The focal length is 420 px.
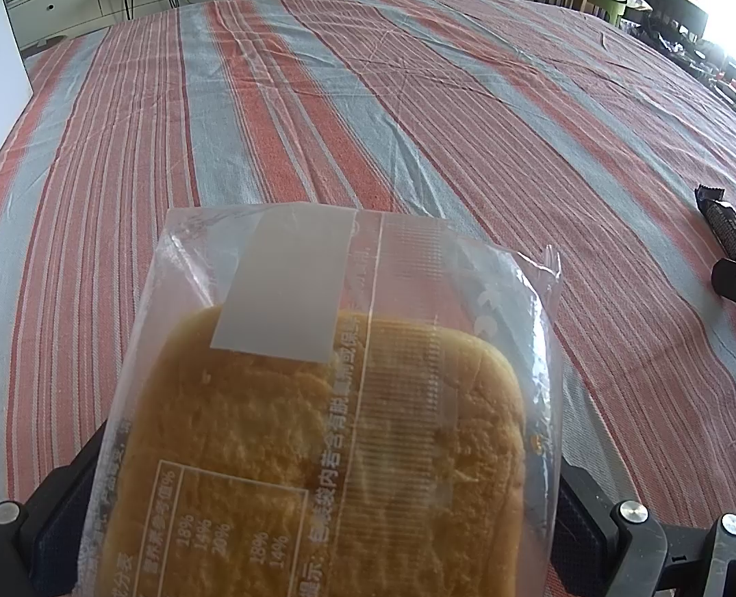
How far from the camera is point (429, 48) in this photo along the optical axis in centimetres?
28.8

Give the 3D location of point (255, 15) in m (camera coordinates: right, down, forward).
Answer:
(-0.097, -0.267, 0.320)

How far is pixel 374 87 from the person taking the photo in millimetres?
233

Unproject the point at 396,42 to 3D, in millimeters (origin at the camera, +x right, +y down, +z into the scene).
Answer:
(28, -202, 288)

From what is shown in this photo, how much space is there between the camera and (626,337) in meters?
0.14

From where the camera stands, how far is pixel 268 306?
0.08 meters

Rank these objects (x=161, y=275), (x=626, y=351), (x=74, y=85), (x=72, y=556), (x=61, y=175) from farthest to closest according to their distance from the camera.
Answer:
(x=74, y=85) → (x=61, y=175) → (x=626, y=351) → (x=161, y=275) → (x=72, y=556)

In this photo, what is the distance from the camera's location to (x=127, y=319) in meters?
0.12

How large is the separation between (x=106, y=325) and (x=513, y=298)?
0.12m

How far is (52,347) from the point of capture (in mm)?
114

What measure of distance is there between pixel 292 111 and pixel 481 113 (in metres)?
0.11

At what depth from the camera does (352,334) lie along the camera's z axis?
0.253 ft

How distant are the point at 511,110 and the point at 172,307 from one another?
9.19 inches

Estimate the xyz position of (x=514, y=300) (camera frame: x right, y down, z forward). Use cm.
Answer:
(3.4, 0.0, 9.4)

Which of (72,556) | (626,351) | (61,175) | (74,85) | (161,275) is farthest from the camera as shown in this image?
(74,85)

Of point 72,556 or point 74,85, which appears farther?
point 74,85

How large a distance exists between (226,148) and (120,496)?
0.549ft

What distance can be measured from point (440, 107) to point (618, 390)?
17.7 cm

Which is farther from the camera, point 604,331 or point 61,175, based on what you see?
point 61,175

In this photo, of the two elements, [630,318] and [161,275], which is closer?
[161,275]

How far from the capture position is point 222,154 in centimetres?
18.0

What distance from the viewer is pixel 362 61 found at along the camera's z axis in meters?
0.26
